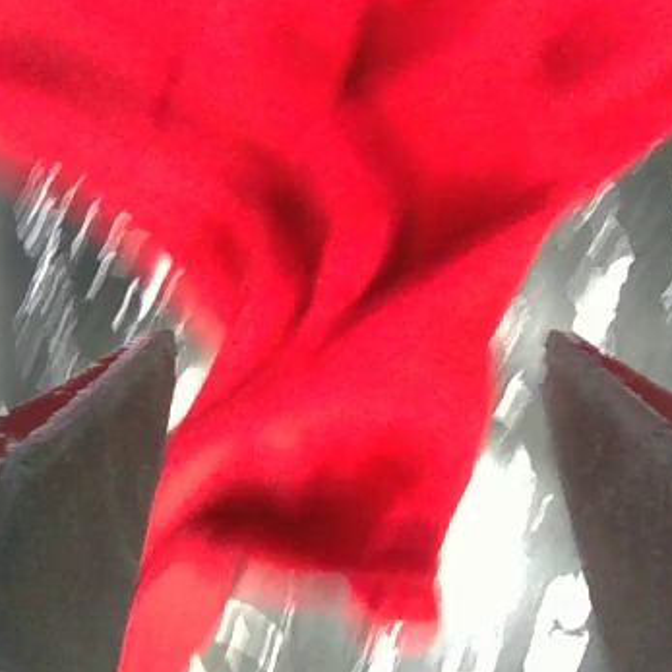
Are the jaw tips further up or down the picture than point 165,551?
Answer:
up
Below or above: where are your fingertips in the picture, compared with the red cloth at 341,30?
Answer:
below
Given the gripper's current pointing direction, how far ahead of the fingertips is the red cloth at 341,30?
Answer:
170 millimetres
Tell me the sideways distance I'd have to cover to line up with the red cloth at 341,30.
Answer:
6 millimetres to the left
